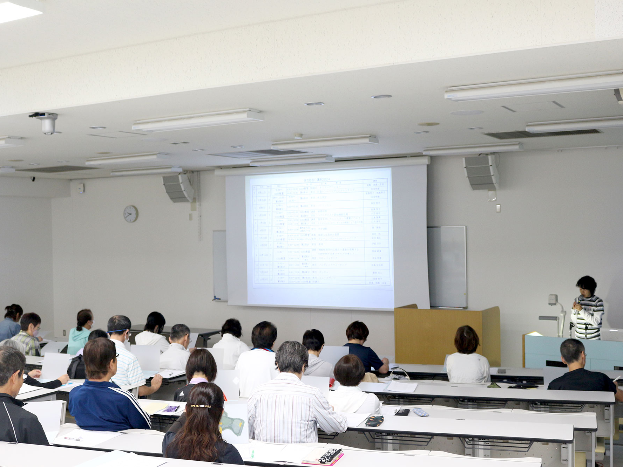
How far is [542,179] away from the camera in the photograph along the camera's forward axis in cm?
750

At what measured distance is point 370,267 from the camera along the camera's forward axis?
27.9 ft

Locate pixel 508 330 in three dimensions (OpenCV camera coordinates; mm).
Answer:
(2560, 1262, 7746)

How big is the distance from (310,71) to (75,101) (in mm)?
1951

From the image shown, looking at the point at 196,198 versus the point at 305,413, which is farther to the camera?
the point at 196,198

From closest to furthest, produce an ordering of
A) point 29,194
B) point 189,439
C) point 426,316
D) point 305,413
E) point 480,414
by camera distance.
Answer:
point 189,439, point 305,413, point 480,414, point 426,316, point 29,194

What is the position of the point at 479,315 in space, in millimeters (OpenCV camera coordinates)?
(1938, 949, 6873)

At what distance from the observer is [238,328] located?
255 inches

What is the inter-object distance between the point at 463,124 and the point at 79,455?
432 centimetres

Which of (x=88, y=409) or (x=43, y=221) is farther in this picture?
(x=43, y=221)

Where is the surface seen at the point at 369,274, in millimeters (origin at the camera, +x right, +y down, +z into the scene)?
(824, 584, 8531)

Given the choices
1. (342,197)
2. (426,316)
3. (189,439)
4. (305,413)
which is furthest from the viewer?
(342,197)

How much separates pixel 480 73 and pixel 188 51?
1944mm

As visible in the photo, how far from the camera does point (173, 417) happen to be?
404 cm

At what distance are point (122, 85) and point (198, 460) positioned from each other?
282 centimetres

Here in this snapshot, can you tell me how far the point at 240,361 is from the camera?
5.02 meters

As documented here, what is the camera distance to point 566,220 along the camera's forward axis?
290 inches

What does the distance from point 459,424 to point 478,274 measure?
4.45 metres

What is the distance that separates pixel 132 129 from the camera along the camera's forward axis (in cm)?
568

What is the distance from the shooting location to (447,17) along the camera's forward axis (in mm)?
3380

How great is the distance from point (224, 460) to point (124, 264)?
8693 millimetres

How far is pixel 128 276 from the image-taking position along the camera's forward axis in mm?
10770

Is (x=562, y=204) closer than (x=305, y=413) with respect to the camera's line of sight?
No
